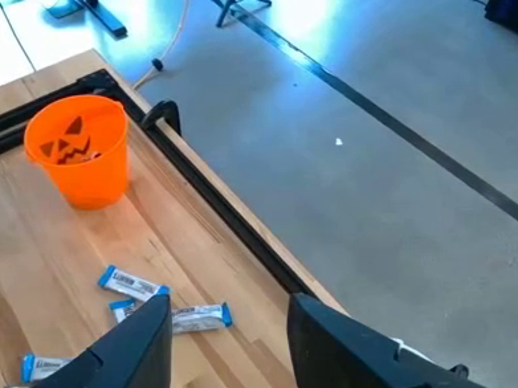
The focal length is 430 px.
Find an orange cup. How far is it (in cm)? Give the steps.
Location: (76, 131)
Opposite edges: (76, 96), (76, 207)
Apparent size = 207 - 96 = 111 px
Actual size: about 17.0 cm
Depth = focal length * actual size / apparent size = 430 * 17.0 / 111 = 65.9 cm
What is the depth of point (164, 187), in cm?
69.2
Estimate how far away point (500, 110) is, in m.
2.01
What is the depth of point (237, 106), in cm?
210.3
